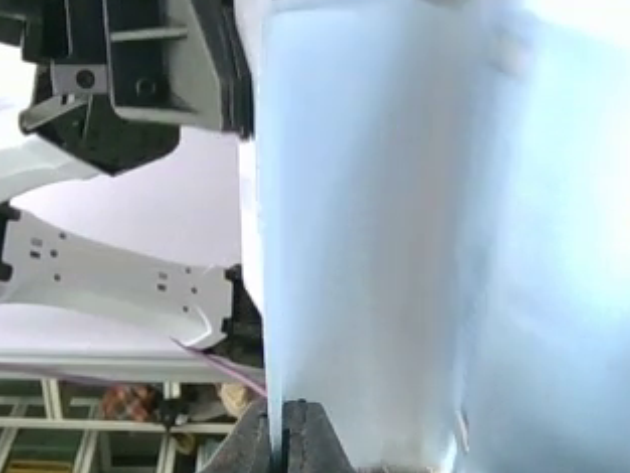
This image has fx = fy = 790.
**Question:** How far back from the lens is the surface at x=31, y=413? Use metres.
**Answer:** It's roughly 3.046 m from the lens.

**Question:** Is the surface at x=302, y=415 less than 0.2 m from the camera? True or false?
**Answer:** true

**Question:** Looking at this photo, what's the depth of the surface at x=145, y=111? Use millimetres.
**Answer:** 234 mm or so.

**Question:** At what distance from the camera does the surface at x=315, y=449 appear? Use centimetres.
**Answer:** The camera is 11.2 cm from the surface at x=315, y=449.

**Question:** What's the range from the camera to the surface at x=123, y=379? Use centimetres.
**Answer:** The depth is 101.0 cm.

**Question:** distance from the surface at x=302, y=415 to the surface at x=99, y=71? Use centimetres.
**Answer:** Roughly 16.7 cm in a straight line.

